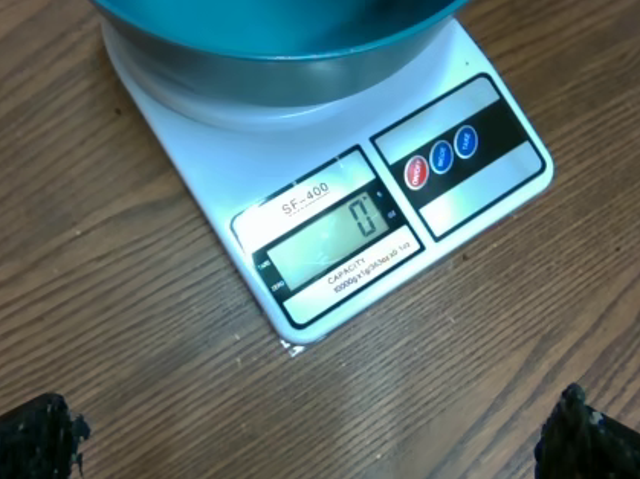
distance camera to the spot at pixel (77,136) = 24 centimetres
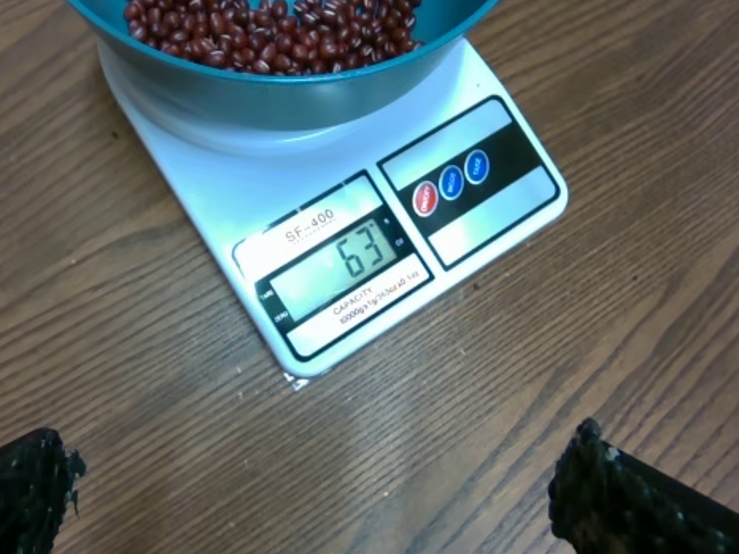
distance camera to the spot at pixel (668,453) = 24 centimetres
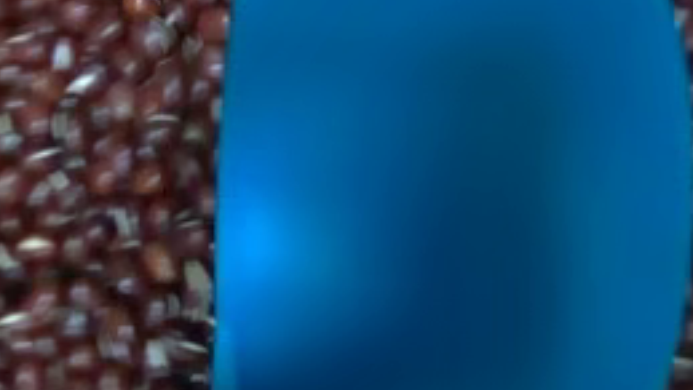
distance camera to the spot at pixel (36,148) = 14 centimetres
